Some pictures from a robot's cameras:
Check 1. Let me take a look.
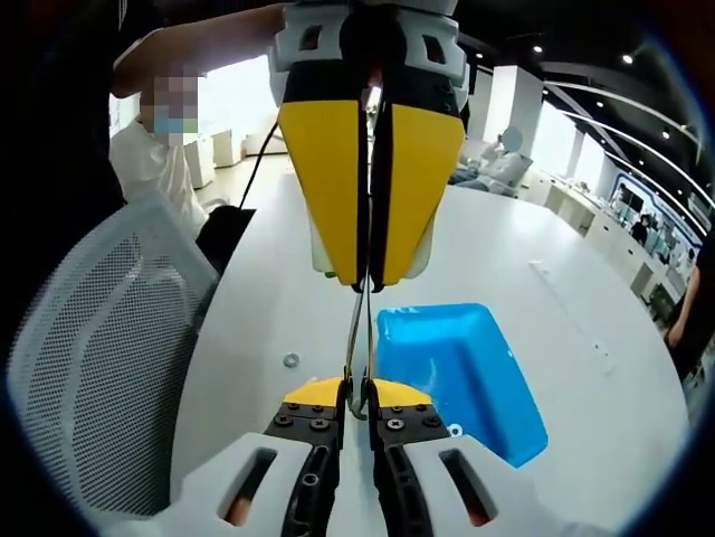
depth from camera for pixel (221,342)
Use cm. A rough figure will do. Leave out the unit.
22
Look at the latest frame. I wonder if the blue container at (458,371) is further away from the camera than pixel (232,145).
no
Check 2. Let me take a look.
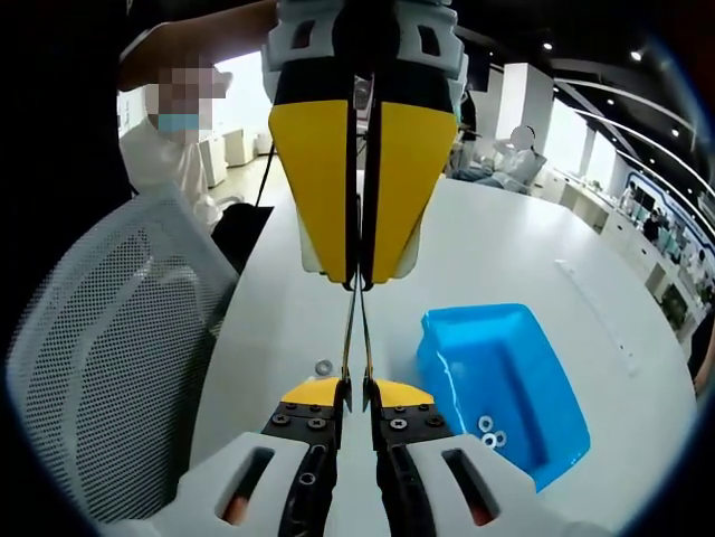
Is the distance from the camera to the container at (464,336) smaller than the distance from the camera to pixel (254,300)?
yes
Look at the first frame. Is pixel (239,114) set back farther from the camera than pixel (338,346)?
yes
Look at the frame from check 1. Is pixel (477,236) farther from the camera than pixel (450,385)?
yes
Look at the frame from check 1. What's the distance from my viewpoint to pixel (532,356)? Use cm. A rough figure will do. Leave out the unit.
23
